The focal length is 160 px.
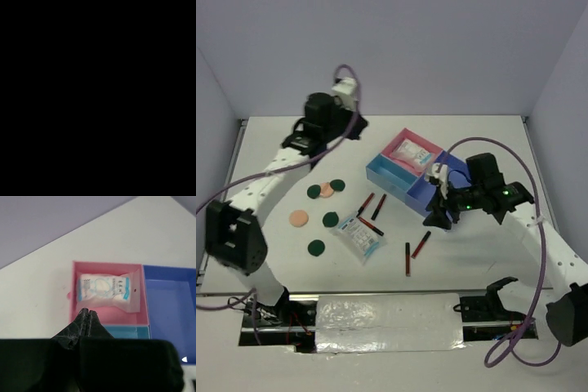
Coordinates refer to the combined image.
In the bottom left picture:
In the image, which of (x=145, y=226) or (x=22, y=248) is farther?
(x=145, y=226)

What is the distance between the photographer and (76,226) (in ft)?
1.638

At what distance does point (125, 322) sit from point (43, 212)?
1.091ft

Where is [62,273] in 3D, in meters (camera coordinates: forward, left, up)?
(0.441, 0.097, 0.057)

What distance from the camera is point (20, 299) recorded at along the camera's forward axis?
0.402m

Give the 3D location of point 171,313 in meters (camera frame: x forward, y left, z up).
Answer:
(0.423, -0.194, -0.051)

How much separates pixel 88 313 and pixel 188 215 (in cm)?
62.4

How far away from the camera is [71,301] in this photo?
33.7cm

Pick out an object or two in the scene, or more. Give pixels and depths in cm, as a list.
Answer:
- tray (168, 319): 41.6 cm

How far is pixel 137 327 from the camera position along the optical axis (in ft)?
1.108

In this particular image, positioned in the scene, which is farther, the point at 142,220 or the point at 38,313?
the point at 142,220

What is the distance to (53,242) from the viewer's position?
18.75 inches

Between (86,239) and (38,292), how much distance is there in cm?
21.9

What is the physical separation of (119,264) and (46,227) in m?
0.219

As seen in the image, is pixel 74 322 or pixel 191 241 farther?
pixel 191 241

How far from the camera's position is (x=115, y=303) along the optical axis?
0.379m

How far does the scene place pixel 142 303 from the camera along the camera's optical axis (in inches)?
14.33

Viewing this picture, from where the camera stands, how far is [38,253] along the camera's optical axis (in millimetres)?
457
